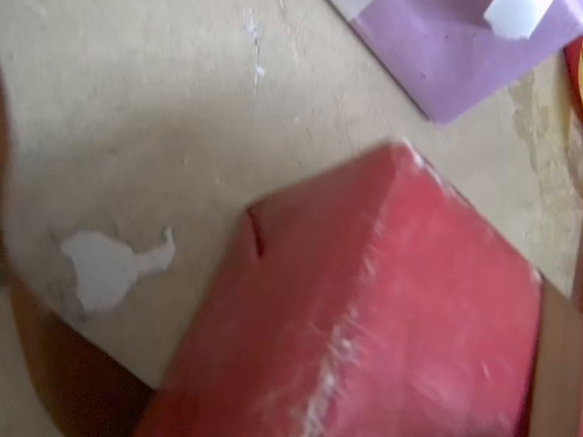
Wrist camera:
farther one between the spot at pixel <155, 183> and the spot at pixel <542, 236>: The spot at pixel <542, 236>
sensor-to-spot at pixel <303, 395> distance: 8 centimeters
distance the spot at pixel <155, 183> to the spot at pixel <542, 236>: 22 centimeters
